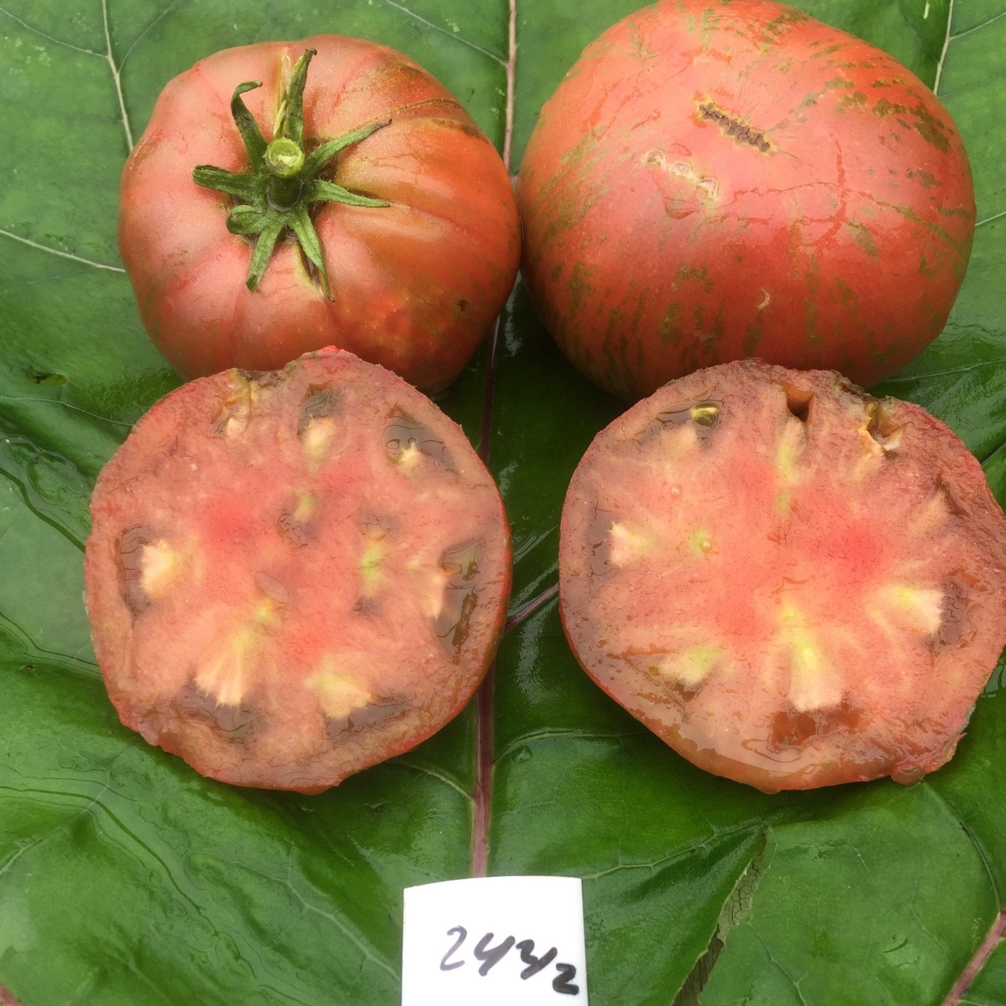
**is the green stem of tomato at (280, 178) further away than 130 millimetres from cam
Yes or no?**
yes

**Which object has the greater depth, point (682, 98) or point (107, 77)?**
point (107, 77)

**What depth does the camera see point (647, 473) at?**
293 millimetres

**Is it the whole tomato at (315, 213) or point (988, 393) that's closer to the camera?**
the whole tomato at (315, 213)

